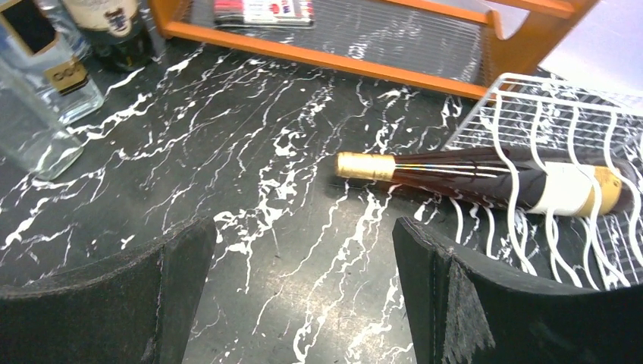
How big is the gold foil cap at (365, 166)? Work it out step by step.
Physical size ≈ 6.4 cm
Opposite edges: (335, 164), (394, 168)
Apparent size = √((394 - 335)² + (168 - 164)²) = 59 px
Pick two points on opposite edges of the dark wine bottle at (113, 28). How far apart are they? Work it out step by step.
Physical size ≈ 6.5 cm
Opposite edges: (87, 39), (142, 18)
Apparent size = √((142 - 87)² + (39 - 18)²) = 59 px
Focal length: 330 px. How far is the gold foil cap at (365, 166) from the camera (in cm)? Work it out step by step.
Depth = focal length · physical size / apparent size = 330 · 6.4 / 59 = 35.8 cm
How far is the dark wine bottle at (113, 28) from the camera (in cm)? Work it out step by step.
Depth = focal length · physical size / apparent size = 330 · 6.5 / 59 = 36.4 cm
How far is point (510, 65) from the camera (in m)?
0.44
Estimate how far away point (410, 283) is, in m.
0.12
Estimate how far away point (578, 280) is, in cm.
37.5
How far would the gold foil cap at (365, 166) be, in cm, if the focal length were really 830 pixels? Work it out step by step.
Depth = focal length · physical size / apparent size = 830 · 6.4 / 59 = 90.0 cm
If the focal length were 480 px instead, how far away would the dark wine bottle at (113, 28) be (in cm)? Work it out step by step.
Depth = focal length · physical size / apparent size = 480 · 6.5 / 59 = 52.9 cm
